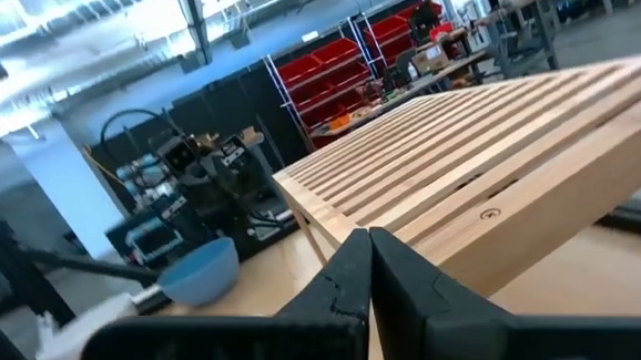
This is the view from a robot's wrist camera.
Along the viewing direction, how far away is the surface at (x=183, y=170) in centimetres? Use a full sentence.
Along the camera's viewing axis, the surface at (x=183, y=170) is 60.5 centimetres out.
depth check: the surface at (x=464, y=258) vs the surface at (x=404, y=41), which is farther
Use a full sentence.
Of the pair the surface at (x=464, y=258) and the surface at (x=404, y=41), the one farther out is the surface at (x=404, y=41).
Is the surface at (x=380, y=9) further back in the scene than the surface at (x=146, y=235)?
yes
Depth reading at the surface at (x=184, y=201) in centimetres? Use a full sentence.
The surface at (x=184, y=201) appears at a camera distance of 58.7 centimetres.
For this image, determine the depth of the surface at (x=636, y=307). I need it in centimetres. Use a full sentence.
From where the picture was taken, the surface at (x=636, y=307) is about 25.8 centimetres away.
